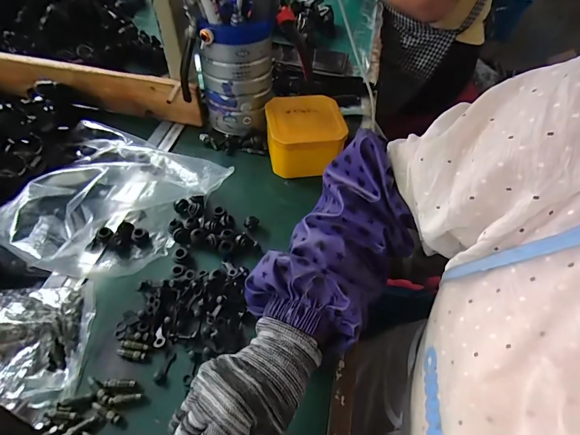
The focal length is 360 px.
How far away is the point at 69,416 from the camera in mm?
300

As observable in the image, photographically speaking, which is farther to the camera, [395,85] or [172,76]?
[395,85]

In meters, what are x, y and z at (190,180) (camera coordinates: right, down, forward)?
(-0.133, -0.050, 0.483)

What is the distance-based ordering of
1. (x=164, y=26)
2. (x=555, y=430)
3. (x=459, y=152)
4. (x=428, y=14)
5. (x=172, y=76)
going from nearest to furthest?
1. (x=555, y=430)
2. (x=459, y=152)
3. (x=164, y=26)
4. (x=172, y=76)
5. (x=428, y=14)

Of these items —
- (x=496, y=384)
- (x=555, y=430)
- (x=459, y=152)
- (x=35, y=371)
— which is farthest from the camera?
(x=35, y=371)

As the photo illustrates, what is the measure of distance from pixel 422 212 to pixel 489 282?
73 mm

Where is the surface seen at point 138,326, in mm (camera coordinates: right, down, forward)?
(-144, 104, 347)

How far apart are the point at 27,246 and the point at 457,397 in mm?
355

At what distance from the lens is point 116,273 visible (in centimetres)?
38.4

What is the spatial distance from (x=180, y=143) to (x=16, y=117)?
0.638ft

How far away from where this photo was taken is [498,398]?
193 millimetres

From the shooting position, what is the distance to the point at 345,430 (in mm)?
304

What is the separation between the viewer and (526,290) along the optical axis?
7.92 inches

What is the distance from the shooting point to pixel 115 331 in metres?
0.349

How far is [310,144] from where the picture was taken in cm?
44.8

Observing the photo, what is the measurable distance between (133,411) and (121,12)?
71.7 centimetres

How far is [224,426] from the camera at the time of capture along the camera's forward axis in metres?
0.215

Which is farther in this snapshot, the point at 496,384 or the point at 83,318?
the point at 83,318

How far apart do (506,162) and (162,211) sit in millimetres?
364

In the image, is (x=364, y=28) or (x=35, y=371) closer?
(x=35, y=371)

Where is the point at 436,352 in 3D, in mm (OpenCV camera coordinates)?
(105, 96, 250)

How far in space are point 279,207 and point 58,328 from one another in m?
0.261

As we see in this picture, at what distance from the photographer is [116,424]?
0.301m
